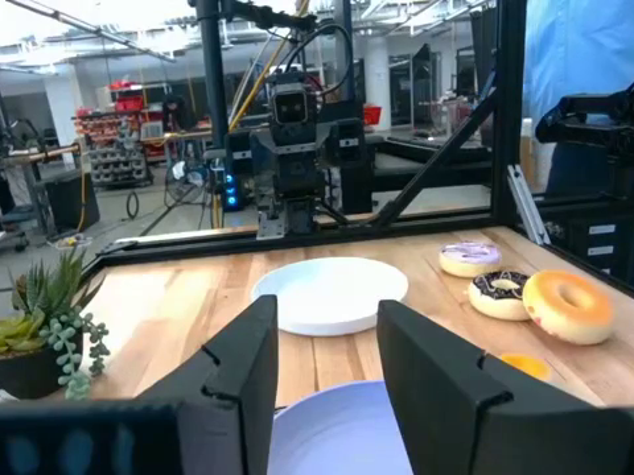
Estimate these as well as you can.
The depth of the larger donuts at x=568, y=304 is 41.3 cm.
The spot at pixel x=180, y=120 is at a depth of 442.1 cm.
distance from the larger donuts at x=568, y=304 to the spot at pixel x=134, y=122 is roughly 465.6 cm
Along the camera's viewing axis, the spot at pixel x=56, y=376 is 38.9 cm out.
The distance separating the spot at pixel x=48, y=209 and the spot at pixel x=180, y=120 is roughly 158.8 cm.
A string stretched from the spot at pixel x=288, y=218 to the spot at pixel x=31, y=387 would measure 45.9 cm.
Looking at the spot at pixel x=288, y=218 and the spot at pixel x=31, y=387, what sits nearer the lens is the spot at pixel x=31, y=387.
